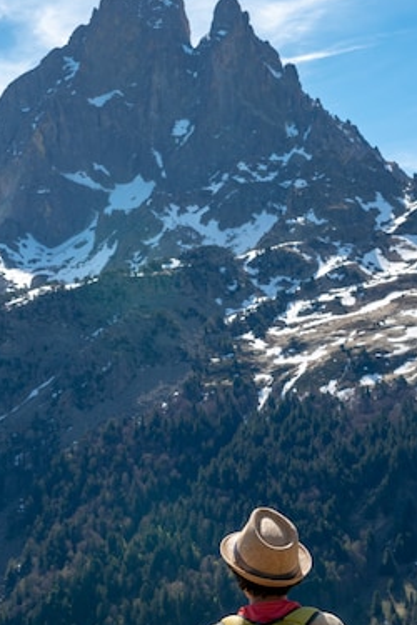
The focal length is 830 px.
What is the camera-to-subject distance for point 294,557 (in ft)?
27.4

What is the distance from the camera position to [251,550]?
829cm

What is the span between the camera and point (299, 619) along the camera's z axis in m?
8.22

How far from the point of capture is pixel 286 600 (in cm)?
832

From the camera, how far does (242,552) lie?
27.5ft

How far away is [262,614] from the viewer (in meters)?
8.25
